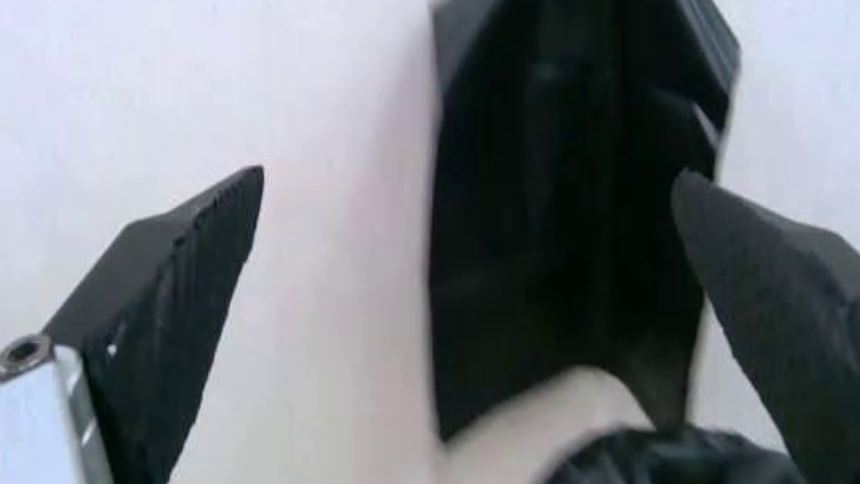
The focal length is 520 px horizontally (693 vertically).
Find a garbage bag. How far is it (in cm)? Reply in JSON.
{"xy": [588, 53], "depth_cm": 44.9}
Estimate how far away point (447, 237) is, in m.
0.421
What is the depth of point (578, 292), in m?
0.500
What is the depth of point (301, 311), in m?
0.474
